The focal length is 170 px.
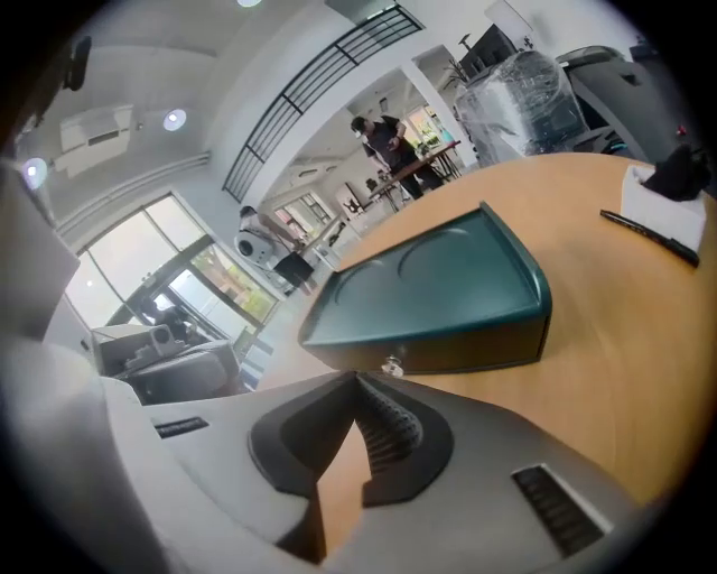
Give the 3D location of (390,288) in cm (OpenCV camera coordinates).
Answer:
(3.9, 0.3, 20.1)

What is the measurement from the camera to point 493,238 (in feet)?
0.454

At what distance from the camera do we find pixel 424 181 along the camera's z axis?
1.872m

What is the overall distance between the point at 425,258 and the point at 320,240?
2167 mm

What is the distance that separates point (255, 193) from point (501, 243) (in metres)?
6.099

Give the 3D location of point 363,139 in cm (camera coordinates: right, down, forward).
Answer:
(6.5, -180.5, 169.4)

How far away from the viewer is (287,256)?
6.853ft

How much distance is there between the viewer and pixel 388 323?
167 millimetres

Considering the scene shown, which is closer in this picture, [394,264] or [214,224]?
[394,264]

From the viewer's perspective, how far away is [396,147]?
1.648 meters

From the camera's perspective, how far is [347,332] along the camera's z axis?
0.195 m

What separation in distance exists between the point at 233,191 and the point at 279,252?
479.0 centimetres

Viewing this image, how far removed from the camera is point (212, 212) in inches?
153.15

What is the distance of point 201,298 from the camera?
3.352 metres

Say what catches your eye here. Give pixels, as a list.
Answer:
- small metal knob (390, 364)
- box (438, 285)

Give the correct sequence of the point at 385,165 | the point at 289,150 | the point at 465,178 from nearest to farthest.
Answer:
the point at 465,178 < the point at 385,165 < the point at 289,150

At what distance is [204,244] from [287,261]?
154.51 inches

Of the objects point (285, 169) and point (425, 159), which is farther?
point (285, 169)
